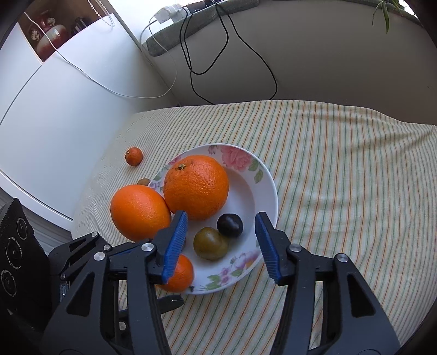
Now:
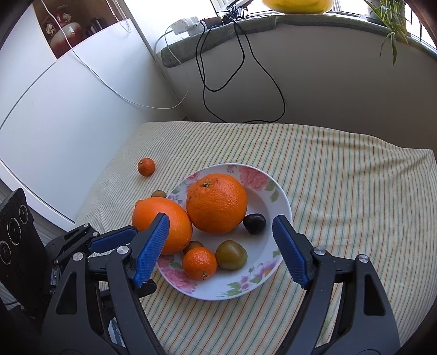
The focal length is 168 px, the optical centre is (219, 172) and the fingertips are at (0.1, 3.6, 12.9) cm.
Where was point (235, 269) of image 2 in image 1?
[215, 260]
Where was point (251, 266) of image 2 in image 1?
[233, 257]
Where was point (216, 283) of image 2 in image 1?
[196, 275]
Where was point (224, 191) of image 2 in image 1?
[198, 173]
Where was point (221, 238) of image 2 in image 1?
[199, 225]
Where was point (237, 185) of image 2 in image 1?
[215, 165]
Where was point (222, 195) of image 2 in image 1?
[196, 178]
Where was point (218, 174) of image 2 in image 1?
[196, 155]
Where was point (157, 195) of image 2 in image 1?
[140, 183]
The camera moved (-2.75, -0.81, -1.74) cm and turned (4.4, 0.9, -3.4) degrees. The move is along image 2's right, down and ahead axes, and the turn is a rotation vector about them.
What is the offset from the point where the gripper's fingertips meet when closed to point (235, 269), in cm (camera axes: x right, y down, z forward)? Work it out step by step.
Match in image 1: (215, 260)
Lens distortion: too large to triangulate
Depth by eye ≈ 15.7 cm
Right of the camera ≈ 1.7 cm
Down from the camera ≈ 10.4 cm
From the fingertips = (right, down, depth) − fingertips = (1.7, 10.4, 15.7) − (0.1, 3.6, 12.9) = (1.6, 6.8, 2.8) cm
Would the fingertips close on that exact spot? no
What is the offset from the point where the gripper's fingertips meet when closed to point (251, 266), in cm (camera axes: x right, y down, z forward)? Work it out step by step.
Match in image 1: (233, 257)
Lens distortion: too large to triangulate
Depth by eye ≈ 15.1 cm
Right of the camera ≈ 3.3 cm
Down from the camera ≈ 9.7 cm
From the fingertips = (right, down, depth) − fingertips = (3.3, 9.7, 15.1) − (0.1, 3.6, 12.9) = (3.2, 6.1, 2.2) cm
Would the fingertips close on that exact spot? no
